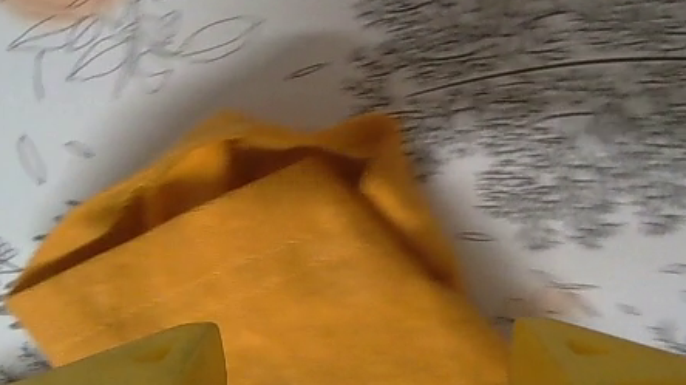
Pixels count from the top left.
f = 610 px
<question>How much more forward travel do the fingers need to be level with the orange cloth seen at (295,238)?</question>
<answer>3.5 centimetres more.</answer>
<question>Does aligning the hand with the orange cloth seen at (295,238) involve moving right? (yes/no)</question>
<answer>No</answer>
